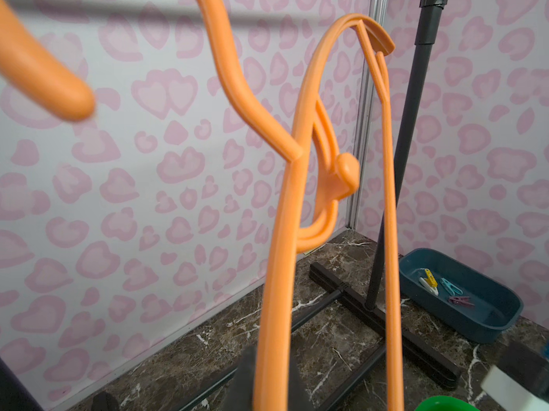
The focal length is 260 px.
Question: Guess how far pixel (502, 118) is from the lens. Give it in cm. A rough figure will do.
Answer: 62 cm.

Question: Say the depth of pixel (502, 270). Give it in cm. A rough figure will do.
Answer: 72 cm.

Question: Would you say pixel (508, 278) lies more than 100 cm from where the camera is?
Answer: No.

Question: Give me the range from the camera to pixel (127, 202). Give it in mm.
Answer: 483 mm.

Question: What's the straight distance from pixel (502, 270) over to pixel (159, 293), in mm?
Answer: 879 mm.

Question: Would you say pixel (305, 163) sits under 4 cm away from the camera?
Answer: No.

